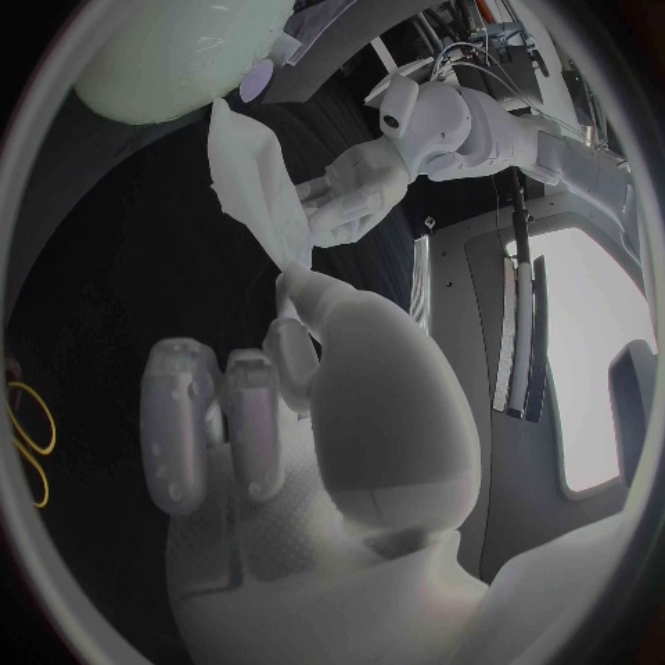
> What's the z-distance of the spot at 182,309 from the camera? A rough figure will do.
The depth is 0.44 m.
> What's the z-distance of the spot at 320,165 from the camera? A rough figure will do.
The depth is 1.01 m.
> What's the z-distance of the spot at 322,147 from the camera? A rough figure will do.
The depth is 1.04 m.
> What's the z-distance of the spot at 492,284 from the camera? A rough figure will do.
The depth is 1.39 m.
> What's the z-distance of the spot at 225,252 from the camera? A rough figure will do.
The depth is 0.55 m.
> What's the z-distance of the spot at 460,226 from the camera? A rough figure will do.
The depth is 2.13 m.
